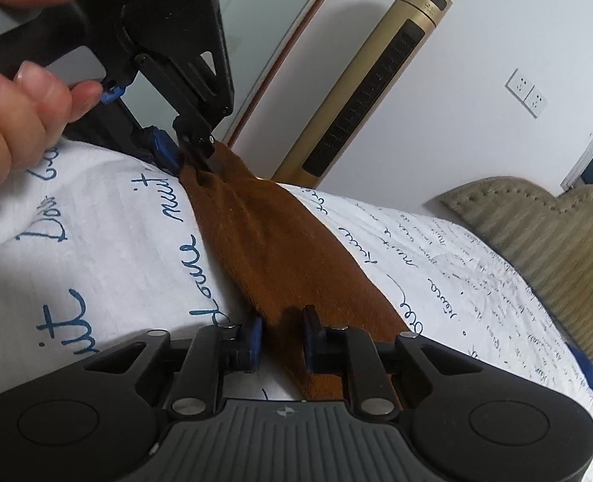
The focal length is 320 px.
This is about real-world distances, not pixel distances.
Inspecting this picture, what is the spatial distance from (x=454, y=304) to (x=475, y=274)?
0.768 ft

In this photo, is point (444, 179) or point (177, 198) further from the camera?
point (444, 179)

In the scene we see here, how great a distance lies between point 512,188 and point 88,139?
122.6 centimetres

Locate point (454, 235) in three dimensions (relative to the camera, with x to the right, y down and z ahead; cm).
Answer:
(33.2, -1.2, 61.5)

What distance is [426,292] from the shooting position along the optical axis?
11.42 inches

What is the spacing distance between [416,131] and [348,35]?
0.40m

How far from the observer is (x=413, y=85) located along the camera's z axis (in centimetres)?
94.0

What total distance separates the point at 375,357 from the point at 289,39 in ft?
3.62

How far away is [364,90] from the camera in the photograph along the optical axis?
2.548ft

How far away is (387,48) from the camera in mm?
704

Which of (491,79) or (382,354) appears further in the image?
(491,79)

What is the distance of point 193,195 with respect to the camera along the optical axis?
18.0 centimetres

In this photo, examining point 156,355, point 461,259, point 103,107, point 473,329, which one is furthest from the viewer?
point 461,259

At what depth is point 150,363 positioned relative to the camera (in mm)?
70

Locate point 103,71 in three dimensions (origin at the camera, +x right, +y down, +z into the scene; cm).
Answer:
(-8.7, -7.7, 11.0)

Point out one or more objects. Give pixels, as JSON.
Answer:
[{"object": "white printed bedsheet", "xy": [94, 225]}]

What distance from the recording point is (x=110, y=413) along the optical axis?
1.90 inches

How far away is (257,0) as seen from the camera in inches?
23.17
